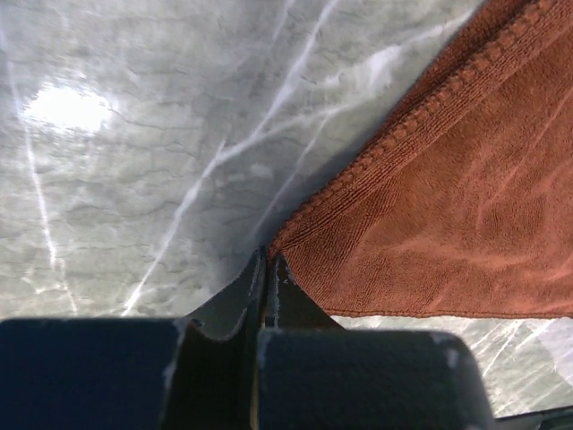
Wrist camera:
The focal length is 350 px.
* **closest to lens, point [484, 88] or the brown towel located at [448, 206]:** Point [484, 88]
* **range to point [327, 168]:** 5.5 inches
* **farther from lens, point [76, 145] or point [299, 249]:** Point [299, 249]
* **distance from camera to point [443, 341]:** 1.3 inches
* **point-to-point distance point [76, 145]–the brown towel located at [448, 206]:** 6.0 inches
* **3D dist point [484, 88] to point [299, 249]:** 3.8 inches
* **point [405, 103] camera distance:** 5.2 inches
